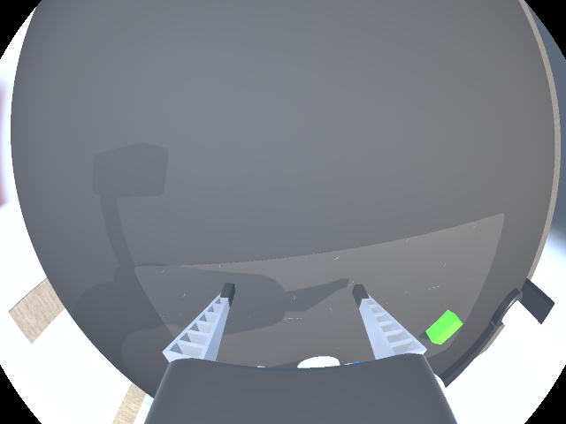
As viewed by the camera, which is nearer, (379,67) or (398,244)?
(379,67)

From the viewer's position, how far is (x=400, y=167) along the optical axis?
12.0cm

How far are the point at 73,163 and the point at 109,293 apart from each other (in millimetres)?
163

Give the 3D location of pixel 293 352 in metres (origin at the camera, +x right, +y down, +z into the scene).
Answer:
(0.011, 0.158, 0.185)

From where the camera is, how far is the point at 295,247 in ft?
0.461

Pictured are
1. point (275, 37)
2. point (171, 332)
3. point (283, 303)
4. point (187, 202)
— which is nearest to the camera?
point (275, 37)

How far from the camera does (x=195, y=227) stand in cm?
13.7

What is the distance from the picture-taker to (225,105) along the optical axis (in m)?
0.110

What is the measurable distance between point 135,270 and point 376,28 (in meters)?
0.290

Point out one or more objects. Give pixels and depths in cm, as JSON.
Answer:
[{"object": "block", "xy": [444, 328], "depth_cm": 15.8}]

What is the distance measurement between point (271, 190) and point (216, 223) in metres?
0.046

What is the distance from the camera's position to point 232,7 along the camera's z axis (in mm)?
84

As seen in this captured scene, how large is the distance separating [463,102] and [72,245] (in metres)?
0.446

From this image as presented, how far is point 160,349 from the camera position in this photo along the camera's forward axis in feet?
0.670

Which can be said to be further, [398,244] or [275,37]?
[398,244]

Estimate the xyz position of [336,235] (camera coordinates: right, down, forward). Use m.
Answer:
(0.038, 0.017, 0.137)

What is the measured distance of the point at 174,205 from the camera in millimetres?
132

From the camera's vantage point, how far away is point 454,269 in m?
0.149
